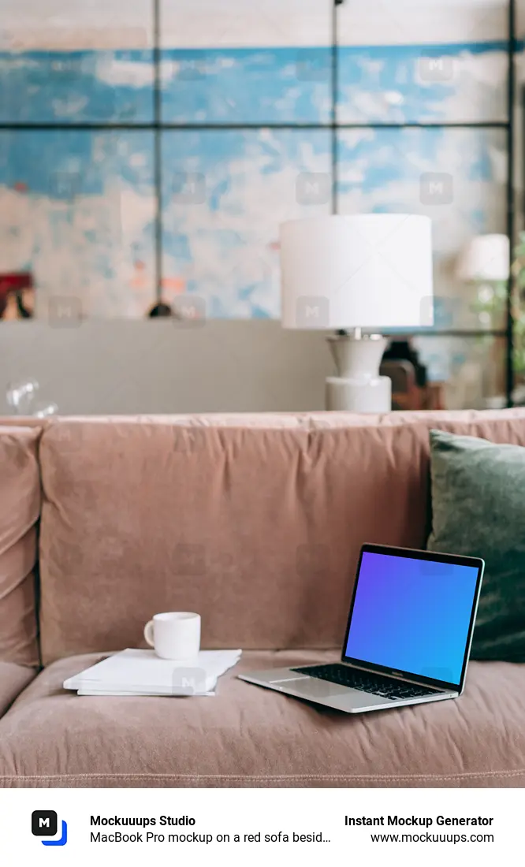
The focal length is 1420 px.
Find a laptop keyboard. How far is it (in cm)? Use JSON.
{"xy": [366, 682], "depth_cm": 225.4}
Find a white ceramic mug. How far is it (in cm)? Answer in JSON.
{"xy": [174, 634], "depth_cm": 233.1}
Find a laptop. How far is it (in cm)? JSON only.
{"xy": [396, 634], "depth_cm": 229.9}
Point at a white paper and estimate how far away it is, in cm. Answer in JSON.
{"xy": [154, 675], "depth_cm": 226.0}
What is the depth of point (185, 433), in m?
2.624
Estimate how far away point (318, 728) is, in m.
2.115
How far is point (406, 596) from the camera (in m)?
2.314
